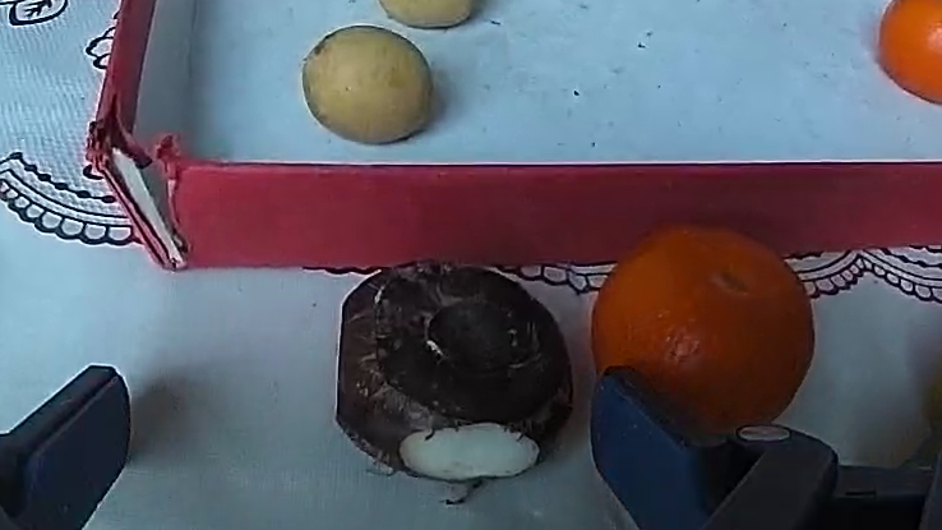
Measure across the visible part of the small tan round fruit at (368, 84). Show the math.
Physical span: about 3.1 cm
Endpoints: (303, 84), (430, 84)
Apparent span = 430 - 303 = 127 px
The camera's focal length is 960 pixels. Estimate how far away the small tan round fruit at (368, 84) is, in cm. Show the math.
Depth = focal length * physical span / apparent span = 960 * 3.1 / 127 = 23.4 cm
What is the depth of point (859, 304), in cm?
20.5
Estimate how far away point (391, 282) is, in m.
0.17
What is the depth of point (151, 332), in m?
0.18
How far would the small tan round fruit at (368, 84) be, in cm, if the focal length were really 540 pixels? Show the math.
Depth = focal length * physical span / apparent span = 540 * 3.1 / 127 = 13.2 cm
